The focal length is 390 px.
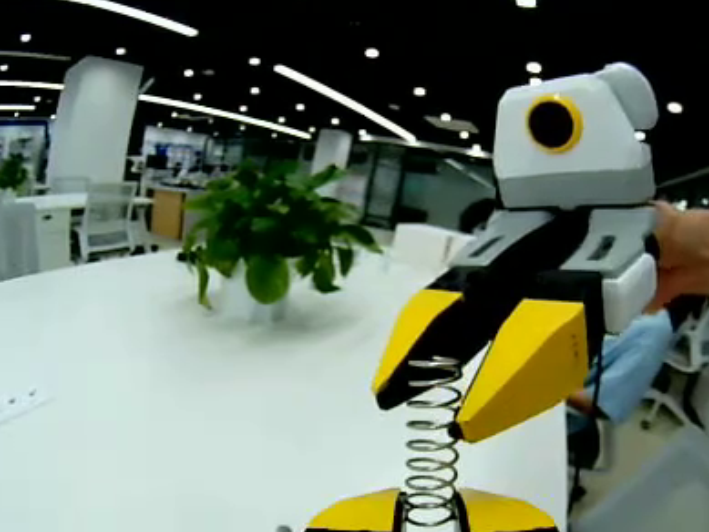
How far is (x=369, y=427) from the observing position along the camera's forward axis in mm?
442

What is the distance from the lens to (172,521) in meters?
0.25

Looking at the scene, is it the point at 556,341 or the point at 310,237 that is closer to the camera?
the point at 556,341

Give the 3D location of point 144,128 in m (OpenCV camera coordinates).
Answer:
(-3.436, -2.255, 5.296)

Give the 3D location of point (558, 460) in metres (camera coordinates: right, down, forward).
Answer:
(0.251, 0.243, 0.390)

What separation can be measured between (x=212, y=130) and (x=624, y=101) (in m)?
6.83

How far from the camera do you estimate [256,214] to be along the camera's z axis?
633 millimetres

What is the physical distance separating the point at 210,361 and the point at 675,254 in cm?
57.1

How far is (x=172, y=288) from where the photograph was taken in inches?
33.06

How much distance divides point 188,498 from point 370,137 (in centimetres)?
593.6

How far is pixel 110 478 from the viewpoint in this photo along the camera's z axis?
276mm

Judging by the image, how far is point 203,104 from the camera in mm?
5794

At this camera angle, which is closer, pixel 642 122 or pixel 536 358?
pixel 536 358

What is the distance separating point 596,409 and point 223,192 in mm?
1000

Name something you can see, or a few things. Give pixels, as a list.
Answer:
- spring (431, 450)

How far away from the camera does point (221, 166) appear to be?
618.3 centimetres

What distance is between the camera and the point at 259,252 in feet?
2.09

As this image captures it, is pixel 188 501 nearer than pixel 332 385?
Yes
